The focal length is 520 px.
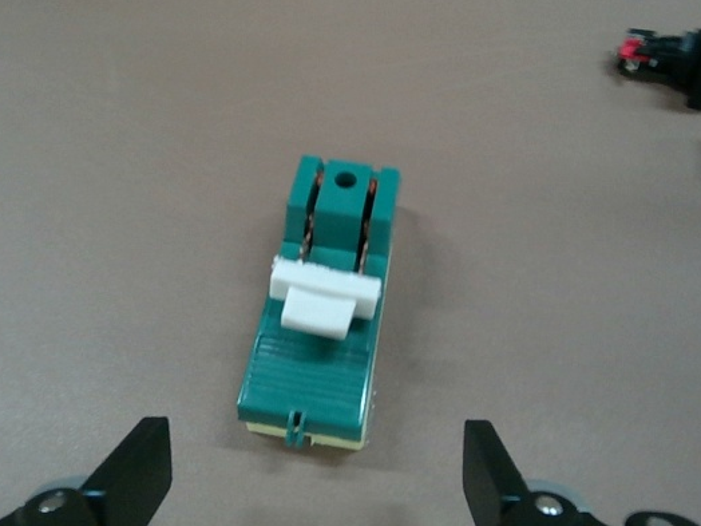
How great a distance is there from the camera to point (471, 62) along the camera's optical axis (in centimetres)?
32.5

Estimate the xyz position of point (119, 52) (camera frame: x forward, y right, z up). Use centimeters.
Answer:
(31.9, -14.4, 13.1)

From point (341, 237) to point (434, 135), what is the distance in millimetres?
117

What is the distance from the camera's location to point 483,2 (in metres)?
0.364

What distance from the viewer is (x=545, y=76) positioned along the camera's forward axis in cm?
31.9

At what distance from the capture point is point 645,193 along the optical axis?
0.269 m

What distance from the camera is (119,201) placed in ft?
0.836

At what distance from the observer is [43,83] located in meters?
0.301

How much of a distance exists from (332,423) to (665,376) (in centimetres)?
14.2

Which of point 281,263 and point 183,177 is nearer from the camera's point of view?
point 281,263

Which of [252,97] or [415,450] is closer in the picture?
[415,450]

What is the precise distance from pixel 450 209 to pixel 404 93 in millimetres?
90

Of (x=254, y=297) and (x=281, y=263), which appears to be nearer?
(x=281, y=263)

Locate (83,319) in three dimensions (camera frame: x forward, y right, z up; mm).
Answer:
(219, -113, -24)

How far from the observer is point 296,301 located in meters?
0.174

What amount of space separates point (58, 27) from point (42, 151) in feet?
0.381

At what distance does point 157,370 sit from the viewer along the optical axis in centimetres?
20.8

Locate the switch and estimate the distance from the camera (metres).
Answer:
(323, 304), 0.175 metres
